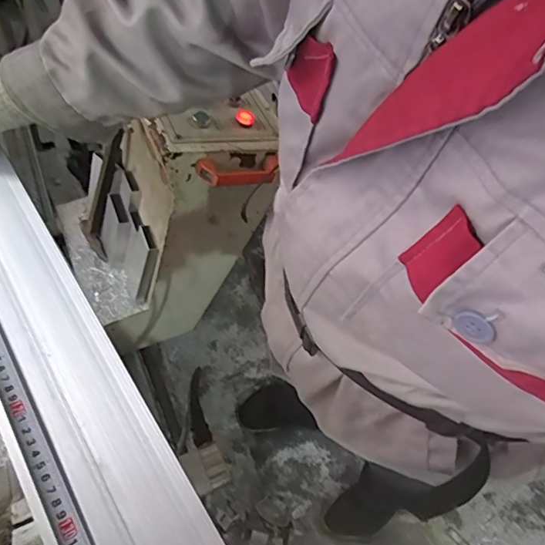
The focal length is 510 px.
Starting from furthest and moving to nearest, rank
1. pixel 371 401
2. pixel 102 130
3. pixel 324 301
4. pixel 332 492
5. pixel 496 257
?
pixel 332 492 > pixel 102 130 > pixel 371 401 > pixel 324 301 > pixel 496 257

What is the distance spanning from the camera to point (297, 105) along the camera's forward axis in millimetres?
311

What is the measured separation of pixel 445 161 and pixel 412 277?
0.190ft

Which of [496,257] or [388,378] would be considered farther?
[388,378]

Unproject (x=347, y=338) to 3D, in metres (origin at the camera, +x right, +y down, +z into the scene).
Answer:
(0.050, 0.044, 0.337)

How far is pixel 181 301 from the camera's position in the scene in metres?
1.047

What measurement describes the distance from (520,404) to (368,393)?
0.580 feet

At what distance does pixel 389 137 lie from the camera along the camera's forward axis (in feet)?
0.721

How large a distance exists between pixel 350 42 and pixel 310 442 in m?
1.182

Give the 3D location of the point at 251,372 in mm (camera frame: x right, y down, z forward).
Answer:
(-57, 273, 1385)

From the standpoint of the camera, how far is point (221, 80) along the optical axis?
1.653 ft

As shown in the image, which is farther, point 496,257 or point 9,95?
point 9,95

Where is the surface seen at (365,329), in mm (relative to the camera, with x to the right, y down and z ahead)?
(57, 35, 314)

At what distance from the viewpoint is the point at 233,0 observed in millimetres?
412

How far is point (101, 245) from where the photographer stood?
107.5cm

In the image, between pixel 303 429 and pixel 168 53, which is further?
pixel 303 429

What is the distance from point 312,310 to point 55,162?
1.444 metres

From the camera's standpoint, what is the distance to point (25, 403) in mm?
390

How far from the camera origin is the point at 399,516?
1.179 m

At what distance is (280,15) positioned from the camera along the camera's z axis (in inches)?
15.90

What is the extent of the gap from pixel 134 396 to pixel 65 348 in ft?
0.249

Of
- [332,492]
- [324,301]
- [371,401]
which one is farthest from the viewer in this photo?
[332,492]

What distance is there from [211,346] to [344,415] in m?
1.019
